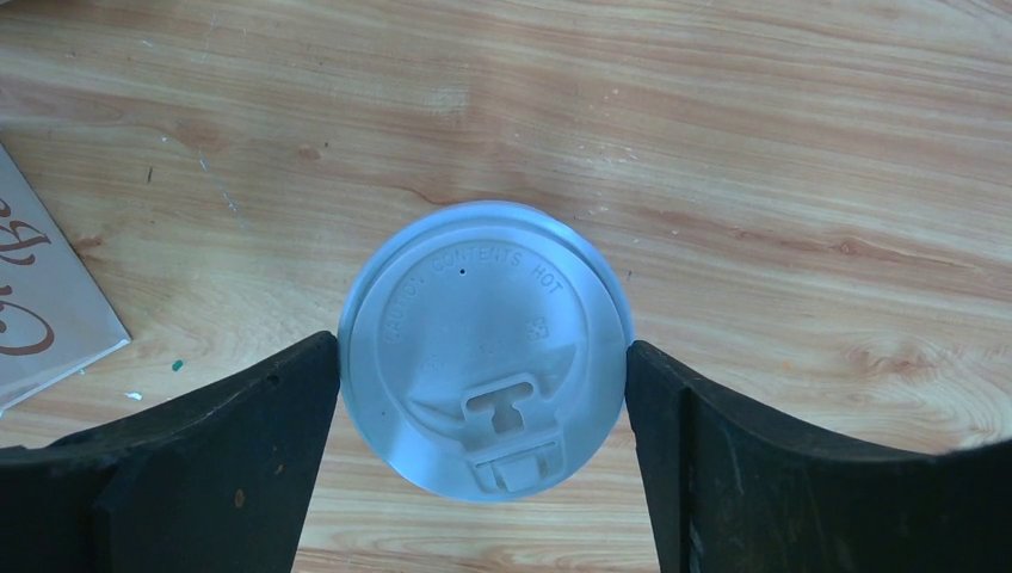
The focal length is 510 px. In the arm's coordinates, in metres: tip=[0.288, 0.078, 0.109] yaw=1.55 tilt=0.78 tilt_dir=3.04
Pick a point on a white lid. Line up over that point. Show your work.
White lid: at (486, 328)
Spot straight below the gripper: (480, 345)
Error right in the image ≈ 0.001 m
Error up in the image ≈ 0.006 m
Image right, in the arm's axes = (cos(yaw), sin(yaw)) = (cos(1.55), sin(1.55)) = (0.021, 1.000)
Image up, in the arm's axes = (-sin(yaw), cos(yaw)) = (-1.000, 0.021)
Move = error right * image right + error up * image up = 0.001 * (0.021, 1.000) + 0.006 * (-1.000, 0.021) = (-0.006, 0.001) m
New position = tip + move = (0.288, 0.078) + (-0.006, 0.001) = (0.282, 0.079) m
Distance to move = sqrt((-0.006)^2 + 0.001^2) = 0.006 m
Lined up before moving (within 0.02 m)? 0.006 < 0.02, so yes
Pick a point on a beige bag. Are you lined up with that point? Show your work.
Beige bag: at (61, 328)
Spot straight below the gripper: (480, 345)
Error right in the image ≈ -0.164 m
Error up in the image ≈ -0.004 m
Image right, in the arm's axes = (cos(yaw), sin(yaw)) = (cos(1.55), sin(1.55)) = (0.021, 1.000)
Image up, in the arm's axes = (-sin(yaw), cos(yaw)) = (-1.000, 0.021)
Move = error right * image right + error up * image up = -0.164 * (0.021, 1.000) + (-0.004) * (-1.000, 0.021) = (0.001, -0.164) m
New position = tip + move = (0.288, 0.078) + (0.001, -0.164) = (0.289, -0.086) m
Distance to move = sqrt(0.001^2 + (-0.164)^2) = 0.164 m
Lined up (within 0.02 m)? 0.164 >= 0.02, so no
